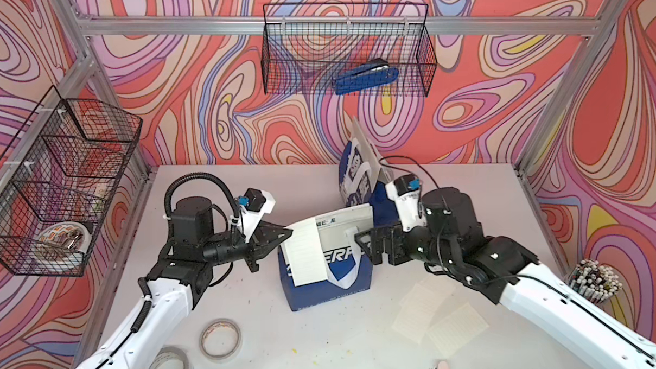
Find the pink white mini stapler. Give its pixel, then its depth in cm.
(443, 368), 82.0 cm
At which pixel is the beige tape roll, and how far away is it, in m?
(220, 339), 0.890 m
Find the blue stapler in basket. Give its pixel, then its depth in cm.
(373, 74), 91.0 cm
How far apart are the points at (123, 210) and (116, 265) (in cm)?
17.6
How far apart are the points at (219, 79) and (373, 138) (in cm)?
47.0
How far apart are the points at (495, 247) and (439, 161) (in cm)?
72.9
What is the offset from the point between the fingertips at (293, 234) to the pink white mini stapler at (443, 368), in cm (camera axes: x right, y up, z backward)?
30.6, -27.9, -5.1
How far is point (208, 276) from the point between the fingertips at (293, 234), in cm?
19.0
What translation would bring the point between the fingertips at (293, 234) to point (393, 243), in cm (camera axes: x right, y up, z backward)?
17.2, -0.7, 11.1
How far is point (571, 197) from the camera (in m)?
1.041
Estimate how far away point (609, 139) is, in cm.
89.7
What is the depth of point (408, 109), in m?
1.121
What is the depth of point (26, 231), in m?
0.717
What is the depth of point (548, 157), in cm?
114.0
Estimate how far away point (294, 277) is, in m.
0.810
